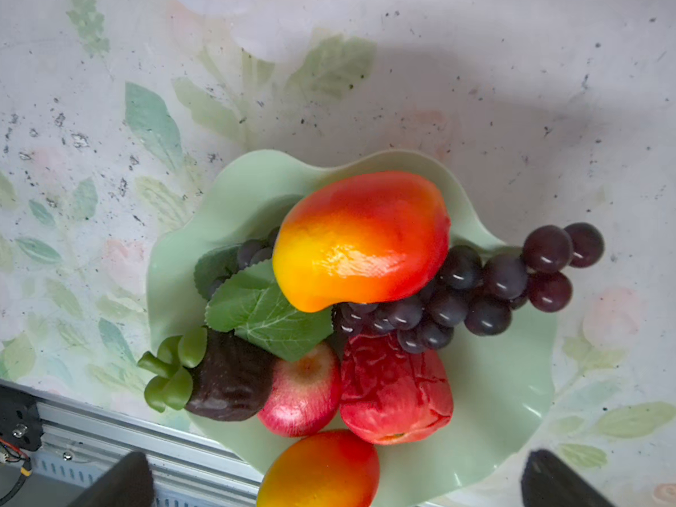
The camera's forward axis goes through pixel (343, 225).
Give me the signed offset of the green leaf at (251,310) from the camera along each of the axes x right, y down, z forward, in cm. -> (-4.4, 2.7, 19.7)
Give the position of the mango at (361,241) in the camera frame (x right, y down, z forward), in cm. -> (0.9, -0.4, 14.1)
